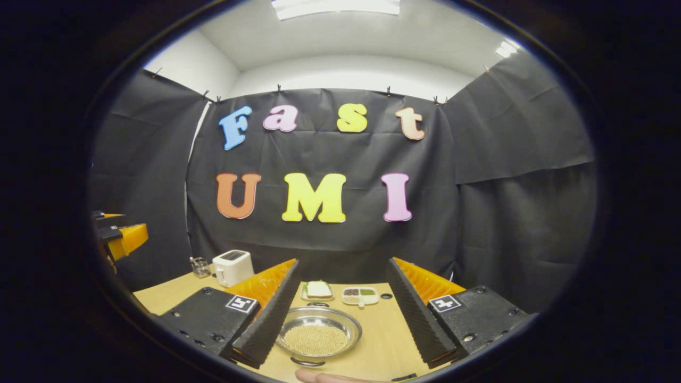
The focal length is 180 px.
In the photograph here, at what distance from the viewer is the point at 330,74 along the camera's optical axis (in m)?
1.227

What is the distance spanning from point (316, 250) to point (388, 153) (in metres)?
0.765

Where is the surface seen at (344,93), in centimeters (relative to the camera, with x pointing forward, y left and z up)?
(105.6, -1.8, 86.0)

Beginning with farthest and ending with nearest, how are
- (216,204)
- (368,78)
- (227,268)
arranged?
(368,78) > (216,204) > (227,268)

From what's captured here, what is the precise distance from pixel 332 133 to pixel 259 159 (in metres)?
0.491

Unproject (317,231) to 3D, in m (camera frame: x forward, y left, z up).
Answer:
(0.923, 0.134, -0.221)

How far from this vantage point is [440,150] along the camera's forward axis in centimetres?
98.0

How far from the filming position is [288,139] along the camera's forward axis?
985 mm

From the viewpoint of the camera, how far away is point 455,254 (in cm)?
86.9

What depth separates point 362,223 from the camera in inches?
36.61

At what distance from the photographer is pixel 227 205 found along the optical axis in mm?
866

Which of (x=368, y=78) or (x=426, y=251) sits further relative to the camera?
(x=368, y=78)

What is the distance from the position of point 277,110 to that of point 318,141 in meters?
0.439

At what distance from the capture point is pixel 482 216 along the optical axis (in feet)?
2.272

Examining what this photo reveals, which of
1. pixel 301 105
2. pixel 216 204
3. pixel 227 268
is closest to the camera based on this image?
pixel 227 268

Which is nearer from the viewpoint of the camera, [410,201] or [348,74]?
[410,201]

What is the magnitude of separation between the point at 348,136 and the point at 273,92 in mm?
755

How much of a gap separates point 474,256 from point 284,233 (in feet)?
3.593

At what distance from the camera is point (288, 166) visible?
96.5 cm

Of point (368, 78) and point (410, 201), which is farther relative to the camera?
point (368, 78)

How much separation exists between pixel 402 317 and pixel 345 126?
1.180 m

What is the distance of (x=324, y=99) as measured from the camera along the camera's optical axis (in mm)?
1041

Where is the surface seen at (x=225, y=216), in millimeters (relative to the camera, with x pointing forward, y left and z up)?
(856, 706, -139)
